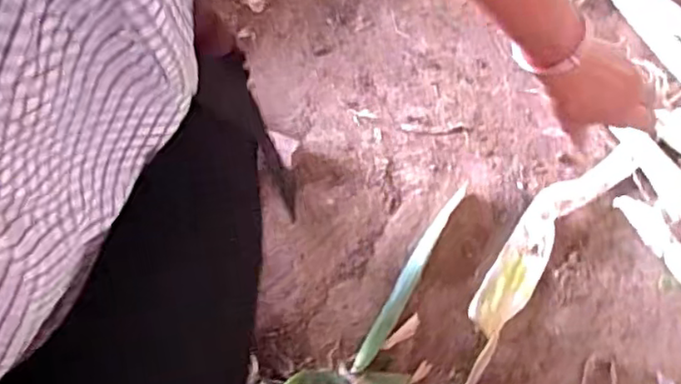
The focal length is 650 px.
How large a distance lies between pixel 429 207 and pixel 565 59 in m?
0.274

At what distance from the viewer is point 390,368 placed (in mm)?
635

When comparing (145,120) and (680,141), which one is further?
(680,141)

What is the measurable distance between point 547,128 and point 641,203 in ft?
0.428

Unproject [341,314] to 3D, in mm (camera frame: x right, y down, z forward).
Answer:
(4, 129, 668)

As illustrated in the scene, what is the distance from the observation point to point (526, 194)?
2.203 ft

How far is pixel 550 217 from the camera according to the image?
0.643 metres

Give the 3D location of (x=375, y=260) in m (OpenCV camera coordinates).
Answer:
(0.039, 0.074, 0.679)

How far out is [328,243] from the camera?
693 mm

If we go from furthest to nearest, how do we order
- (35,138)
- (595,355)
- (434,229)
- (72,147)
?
(434,229) → (595,355) → (72,147) → (35,138)

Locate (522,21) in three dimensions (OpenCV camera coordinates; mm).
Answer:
(114, -104, 404)

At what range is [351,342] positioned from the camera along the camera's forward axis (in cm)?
65.7

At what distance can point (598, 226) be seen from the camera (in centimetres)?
65.4

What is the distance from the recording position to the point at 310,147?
73.1 cm

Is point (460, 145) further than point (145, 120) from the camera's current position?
Yes

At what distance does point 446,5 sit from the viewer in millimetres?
755

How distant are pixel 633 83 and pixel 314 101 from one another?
362 mm

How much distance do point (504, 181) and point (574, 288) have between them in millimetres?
136

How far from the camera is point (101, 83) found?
216 millimetres

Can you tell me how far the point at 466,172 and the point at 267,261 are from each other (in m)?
0.233

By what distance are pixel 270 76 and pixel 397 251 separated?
25.0cm

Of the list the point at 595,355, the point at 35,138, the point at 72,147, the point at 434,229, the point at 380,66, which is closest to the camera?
the point at 35,138

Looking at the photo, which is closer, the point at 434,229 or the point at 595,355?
the point at 595,355
